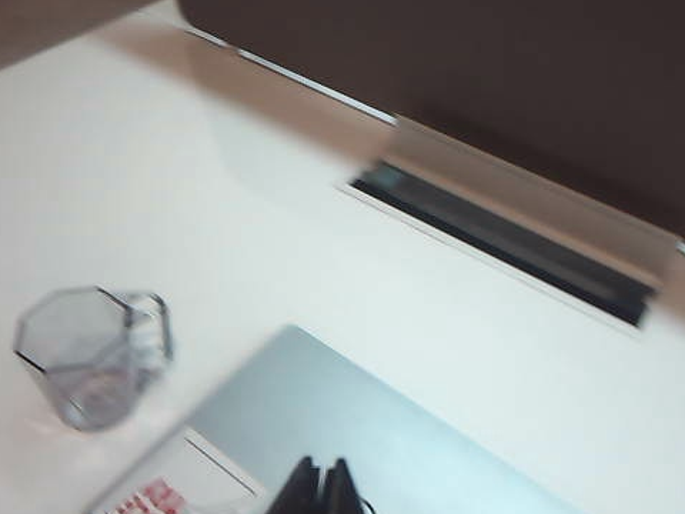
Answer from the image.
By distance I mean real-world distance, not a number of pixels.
Query: From the point at [251, 214], how far is the point at [430, 324]?
Result: about 24.6 centimetres
Query: Quick one: depth of the point at [441, 323]?
Result: about 65.2 centimetres
Query: hey which is further back, the point at [552, 137] or the point at [550, 2]
Result: the point at [552, 137]
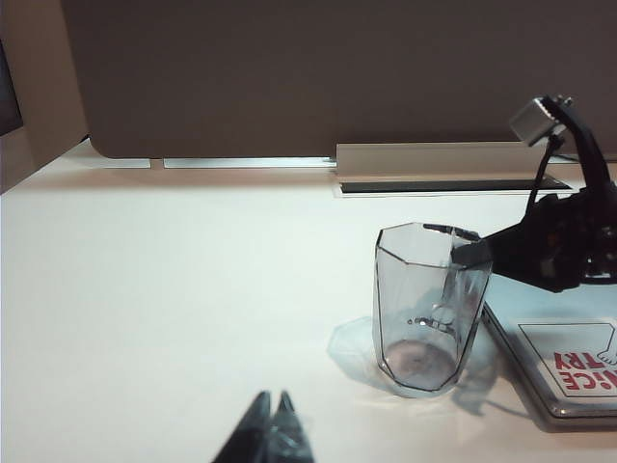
Query: From the point at [314, 436], how far is the point at [516, 40]?
Result: about 68.5 centimetres
Query: Quick one: depth of the point at [454, 24]?
Result: about 68.7 centimetres
Query: hey which is further back, the point at [33, 153] or the point at [118, 154]
Result: the point at [33, 153]
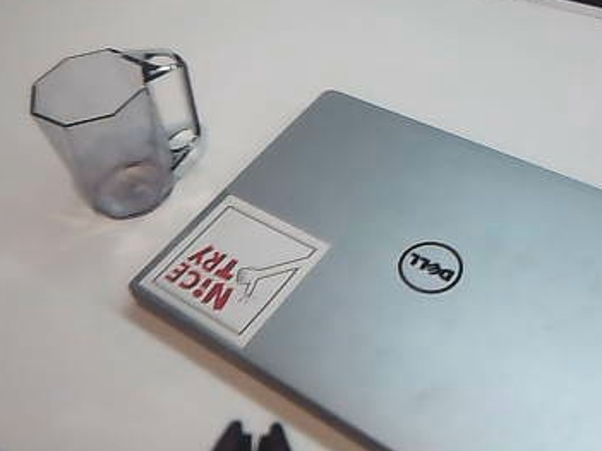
Query: From the point at [172, 287], how far is the point at [69, 354]?
Result: about 7.7 centimetres
Query: Quick one: depth of the point at [172, 287]?
Result: about 51.1 centimetres
Query: hey which is further back, the point at [240, 144] or the point at [232, 364]
Result: the point at [240, 144]
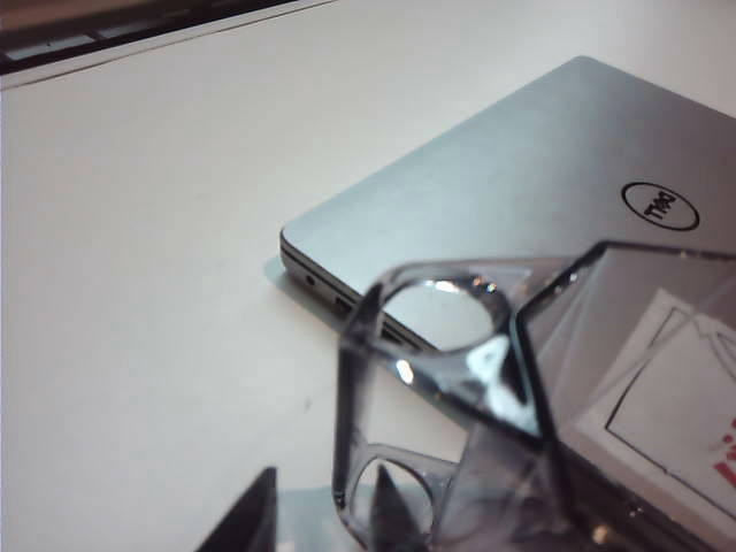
Query: From the point at [201, 243], how far is the point at [51, 288]?
Result: about 5.9 centimetres
Query: Quick one: depth of the point at [201, 243]?
Result: about 23.1 centimetres
Query: hey which is further back, the point at [404, 147] or the point at [51, 288]
Result: the point at [404, 147]
